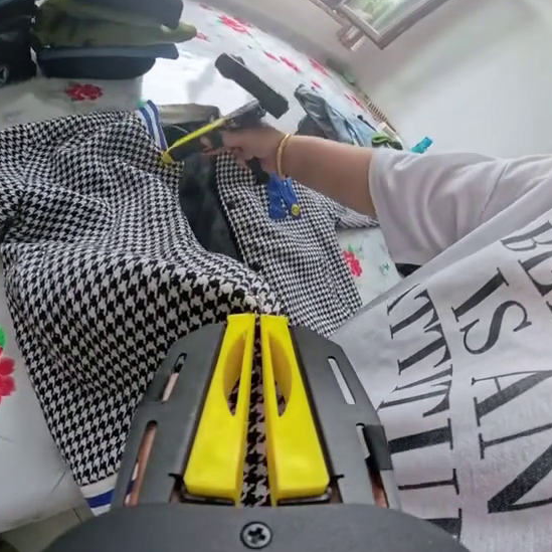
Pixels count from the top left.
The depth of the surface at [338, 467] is 5.9 centimeters.
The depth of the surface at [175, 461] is 5.7 centimeters.
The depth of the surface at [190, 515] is 4.1 centimeters.
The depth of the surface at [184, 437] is 6.4 centimeters.
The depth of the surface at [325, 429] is 7.0 centimeters.
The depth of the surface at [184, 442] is 6.3 centimeters.
